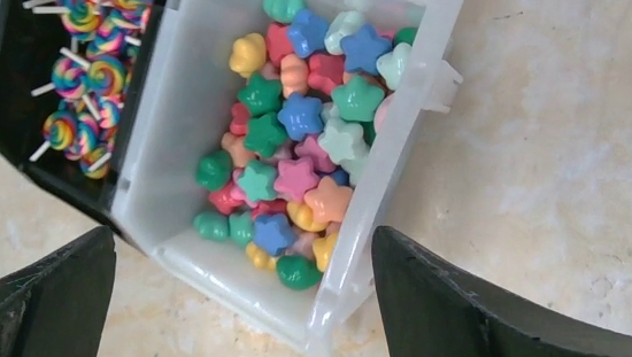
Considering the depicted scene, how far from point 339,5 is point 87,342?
16.9 centimetres

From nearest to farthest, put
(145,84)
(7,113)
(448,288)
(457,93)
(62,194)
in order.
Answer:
1. (448,288)
2. (145,84)
3. (457,93)
4. (7,113)
5. (62,194)

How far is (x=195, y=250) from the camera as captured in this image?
277 mm

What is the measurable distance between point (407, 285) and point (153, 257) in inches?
7.38

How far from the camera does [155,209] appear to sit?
253mm

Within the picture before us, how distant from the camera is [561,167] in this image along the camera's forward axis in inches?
9.26

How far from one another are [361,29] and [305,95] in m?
0.046

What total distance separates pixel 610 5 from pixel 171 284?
0.926 feet

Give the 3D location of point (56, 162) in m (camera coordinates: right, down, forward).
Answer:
(-0.170, -0.010, 0.308)

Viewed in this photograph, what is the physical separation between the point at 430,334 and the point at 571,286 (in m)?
0.161

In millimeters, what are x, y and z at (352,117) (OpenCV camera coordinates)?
(16, -29, 240)

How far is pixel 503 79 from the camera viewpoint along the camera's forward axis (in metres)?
0.241

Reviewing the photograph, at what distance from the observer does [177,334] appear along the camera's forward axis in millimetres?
326

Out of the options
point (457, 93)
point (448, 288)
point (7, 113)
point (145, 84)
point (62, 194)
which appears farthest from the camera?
point (62, 194)

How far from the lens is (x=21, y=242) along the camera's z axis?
0.382 m

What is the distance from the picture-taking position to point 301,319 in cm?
24.7

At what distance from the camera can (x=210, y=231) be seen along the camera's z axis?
0.283 m

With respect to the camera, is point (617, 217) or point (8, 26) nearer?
point (617, 217)

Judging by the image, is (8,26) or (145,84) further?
(8,26)

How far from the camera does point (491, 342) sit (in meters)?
0.080

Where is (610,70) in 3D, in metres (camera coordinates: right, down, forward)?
(0.125, -0.046, 0.226)

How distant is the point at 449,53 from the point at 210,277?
16.8 centimetres
